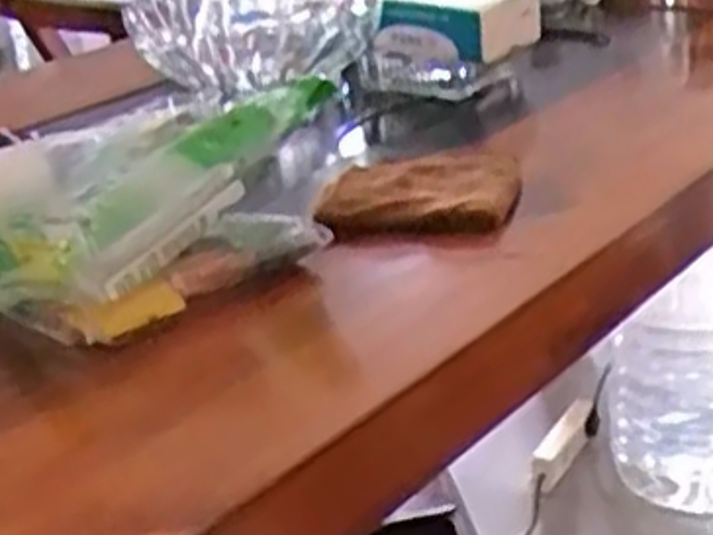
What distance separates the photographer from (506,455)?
1.941 m

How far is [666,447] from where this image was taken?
1740 millimetres

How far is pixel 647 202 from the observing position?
2.595 ft

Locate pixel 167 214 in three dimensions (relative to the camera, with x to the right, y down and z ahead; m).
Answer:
(-0.110, -0.031, 0.698)

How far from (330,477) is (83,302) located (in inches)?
7.74

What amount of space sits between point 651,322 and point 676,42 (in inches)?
17.80

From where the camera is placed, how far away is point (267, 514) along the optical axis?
53.4 cm

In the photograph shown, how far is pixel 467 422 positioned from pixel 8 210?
0.301 meters

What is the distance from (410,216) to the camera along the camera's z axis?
0.802 m

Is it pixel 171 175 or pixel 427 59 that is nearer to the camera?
pixel 171 175

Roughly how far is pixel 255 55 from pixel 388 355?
18.39 inches

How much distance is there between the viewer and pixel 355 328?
687mm

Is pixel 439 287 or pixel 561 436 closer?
pixel 439 287

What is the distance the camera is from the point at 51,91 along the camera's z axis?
119.5cm

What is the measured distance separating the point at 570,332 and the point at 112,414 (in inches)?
10.88

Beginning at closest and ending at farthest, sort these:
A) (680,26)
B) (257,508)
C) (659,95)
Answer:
(257,508), (659,95), (680,26)

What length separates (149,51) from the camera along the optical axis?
1132 mm

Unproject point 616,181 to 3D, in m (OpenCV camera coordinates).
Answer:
(0.182, -0.060, 0.833)

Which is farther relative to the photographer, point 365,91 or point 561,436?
point 561,436

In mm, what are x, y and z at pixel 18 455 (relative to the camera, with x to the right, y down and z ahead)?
(-162, 90, 581)

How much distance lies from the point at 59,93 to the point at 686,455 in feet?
3.363

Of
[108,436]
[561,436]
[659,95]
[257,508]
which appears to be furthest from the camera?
[561,436]

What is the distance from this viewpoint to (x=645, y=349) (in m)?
1.732
